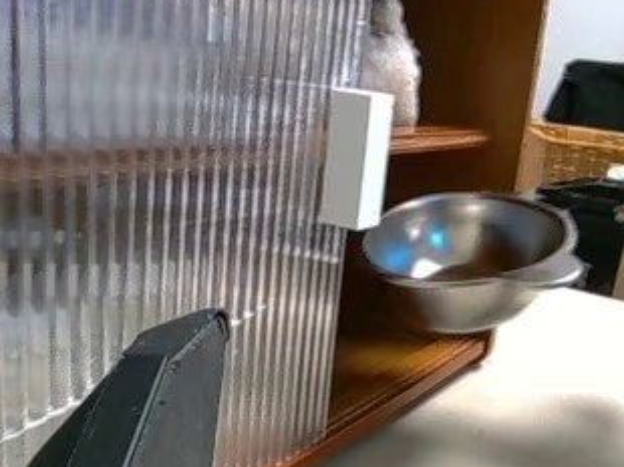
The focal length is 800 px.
What distance separates the spot at (425, 445) from the camera?
=> 0.419 m
How far does the camera sit from the spot at (51, 166)?
=> 0.251 m
What distance separates the spot at (162, 71) from the camera?
=> 0.282 m
Which object lies further away from the lens, the spot at (514, 75) or the spot at (284, 147)?
=> the spot at (514, 75)
Work out how far the spot at (31, 174) is from the camera's viewpoint.
=> 0.246 m
